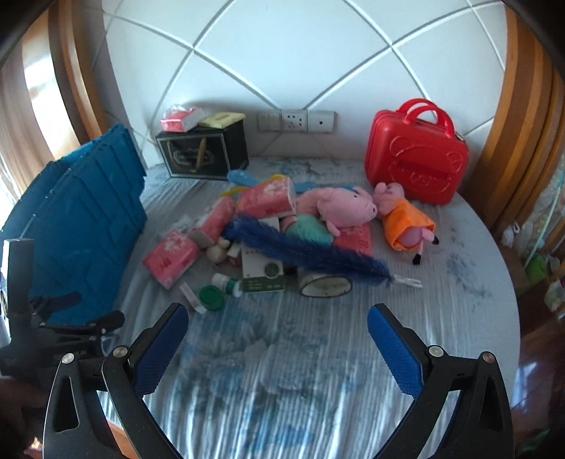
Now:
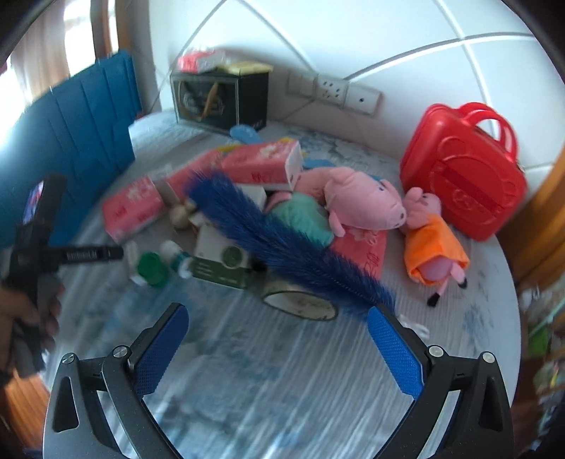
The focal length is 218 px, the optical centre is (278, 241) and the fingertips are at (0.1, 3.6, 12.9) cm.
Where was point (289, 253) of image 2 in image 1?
[309, 256]
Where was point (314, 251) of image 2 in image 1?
[325, 250]
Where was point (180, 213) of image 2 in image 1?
[217, 251]
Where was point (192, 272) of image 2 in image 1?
[243, 290]
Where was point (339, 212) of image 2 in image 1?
[332, 220]
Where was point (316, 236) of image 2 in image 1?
[323, 240]
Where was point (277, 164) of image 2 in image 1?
[282, 199]
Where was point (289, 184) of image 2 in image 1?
[293, 210]
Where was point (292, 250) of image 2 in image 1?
[311, 253]
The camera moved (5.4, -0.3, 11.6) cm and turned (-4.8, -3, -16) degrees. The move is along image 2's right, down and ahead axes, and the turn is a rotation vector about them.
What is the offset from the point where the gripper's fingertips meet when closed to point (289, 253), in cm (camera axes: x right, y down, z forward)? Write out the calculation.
In image 1: (309, 256)
Lens distortion: small
With the camera's turn undone = (309, 256) rotated by (4.8, 3, 16) degrees = (318, 248)
Disparity in x = 318 − 289 = 29 px
Pixels from centre = 318 − 278 = 40 px
Depth = (focal length × move right − pixels from centre × move ahead) / disparity = (218 × 5.4 − 40 × 11.6) / 29 = (1177.2 − 464) / 29 = 713.2 / 29 = 24.6 cm
Right of the camera = (x − centre x) × depth / focal length = (289 − 278) × 24.6 / 218 = 1.2 cm
Down from the camera = (y − centre y) × depth / focal length = (253 − 241) × 24.6 / 218 = 1.4 cm
Offset = (right, down, depth) − fingertips = (1.2, 1.4, 24.6) − (0.1, 3.6, 12.9) = (1.1, -2.2, 11.7) cm
Between the fingers? no
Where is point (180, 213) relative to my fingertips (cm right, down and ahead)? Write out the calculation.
In image 1: (217, 251)
Lens distortion: too large to triangulate
Estimated depth ≈ 29.4 cm
Right of the camera ≈ -14.4 cm
Down from the camera ≈ -4.1 cm
Offset = (right, down, depth) − fingertips = (-14.4, -4.1, 29.4) − (0.1, 3.6, 12.9) = (-14.5, -7.7, 16.5) cm
Between the fingers? no
